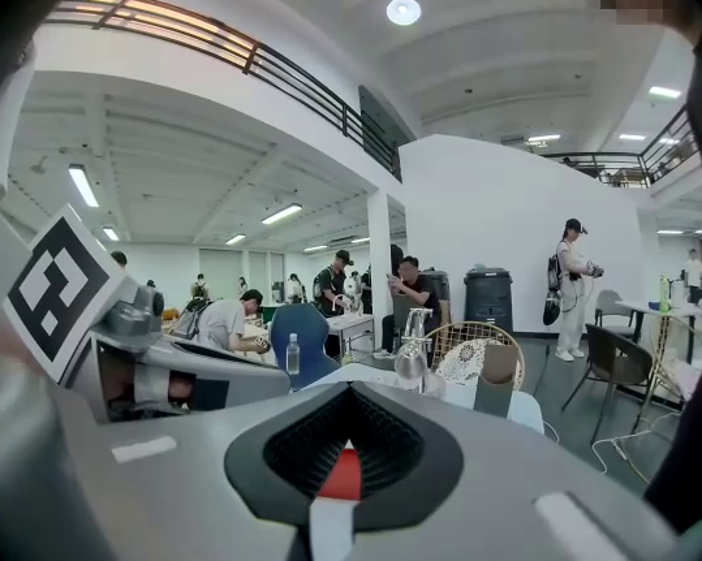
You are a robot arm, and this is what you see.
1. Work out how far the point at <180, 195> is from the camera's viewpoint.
about 2.58m
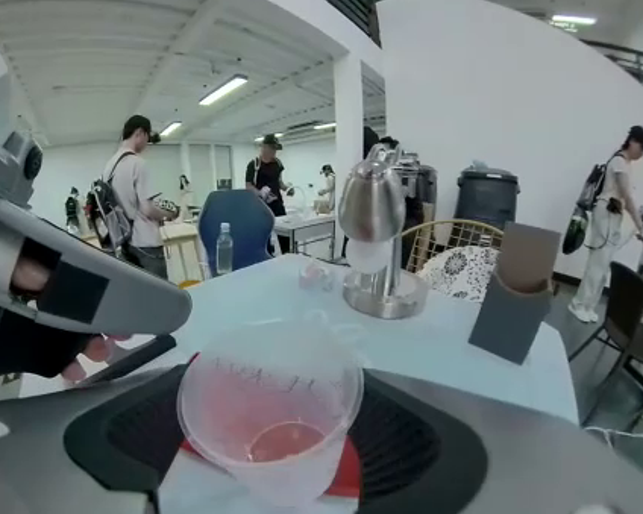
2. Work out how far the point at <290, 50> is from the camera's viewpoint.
about 2.31m
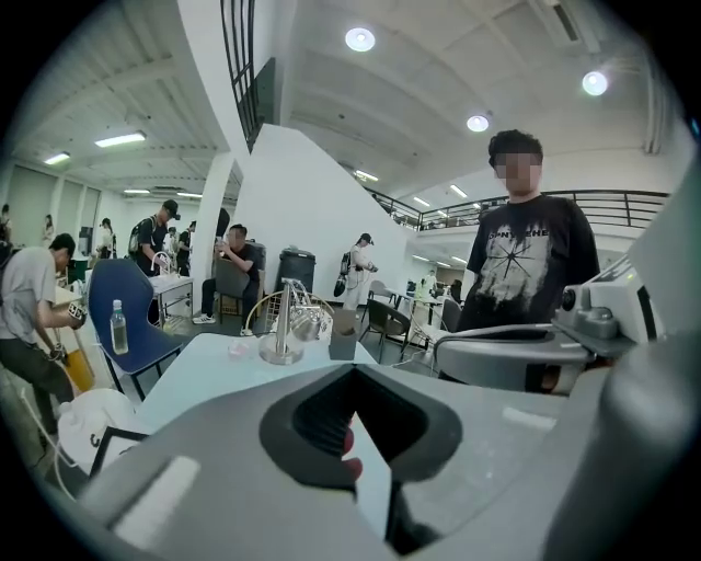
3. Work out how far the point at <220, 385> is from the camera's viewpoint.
about 0.29m
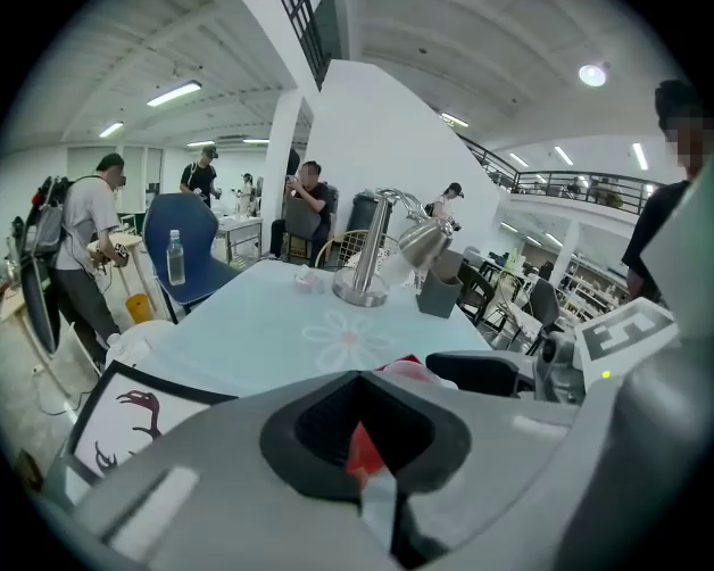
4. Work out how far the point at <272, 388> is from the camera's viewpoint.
about 0.18m
